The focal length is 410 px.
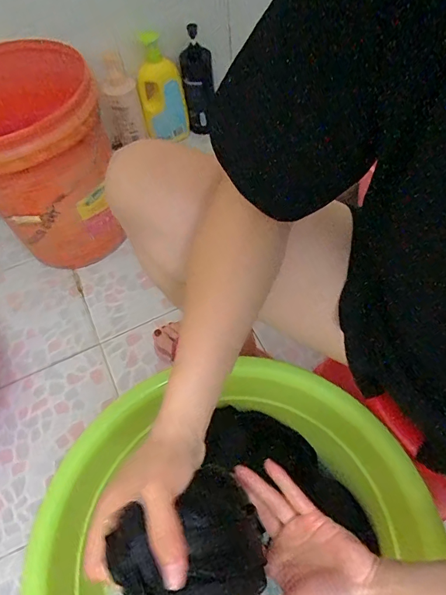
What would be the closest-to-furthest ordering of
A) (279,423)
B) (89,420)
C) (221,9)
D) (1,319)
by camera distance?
(279,423)
(89,420)
(1,319)
(221,9)

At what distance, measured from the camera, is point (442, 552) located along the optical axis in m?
0.475

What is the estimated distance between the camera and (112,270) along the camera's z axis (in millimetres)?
958

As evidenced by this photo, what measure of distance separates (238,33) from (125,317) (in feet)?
2.664

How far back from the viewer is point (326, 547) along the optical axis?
0.379 metres

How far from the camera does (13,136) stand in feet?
2.061

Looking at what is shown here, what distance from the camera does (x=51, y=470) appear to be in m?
0.734

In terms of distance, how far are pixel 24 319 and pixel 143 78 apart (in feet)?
2.098

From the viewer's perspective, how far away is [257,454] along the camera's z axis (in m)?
0.636

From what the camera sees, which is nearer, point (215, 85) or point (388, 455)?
point (388, 455)

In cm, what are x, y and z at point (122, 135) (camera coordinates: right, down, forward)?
(-26.5, -42.8, 109.4)

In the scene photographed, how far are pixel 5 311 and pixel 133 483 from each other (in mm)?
725

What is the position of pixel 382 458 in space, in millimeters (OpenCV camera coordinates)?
(208, 211, 541)

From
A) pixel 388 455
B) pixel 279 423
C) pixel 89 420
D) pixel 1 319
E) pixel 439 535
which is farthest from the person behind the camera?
pixel 1 319

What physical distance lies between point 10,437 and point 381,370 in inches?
26.46

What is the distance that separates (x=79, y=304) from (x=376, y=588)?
2.498 feet

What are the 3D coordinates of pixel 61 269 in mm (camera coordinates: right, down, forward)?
(-371, -63, 945)

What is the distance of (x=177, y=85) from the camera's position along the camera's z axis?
1.071m

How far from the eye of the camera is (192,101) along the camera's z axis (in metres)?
1.120

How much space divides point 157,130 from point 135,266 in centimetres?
41.7

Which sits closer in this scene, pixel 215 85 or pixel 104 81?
pixel 104 81

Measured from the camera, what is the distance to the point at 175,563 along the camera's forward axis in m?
0.277
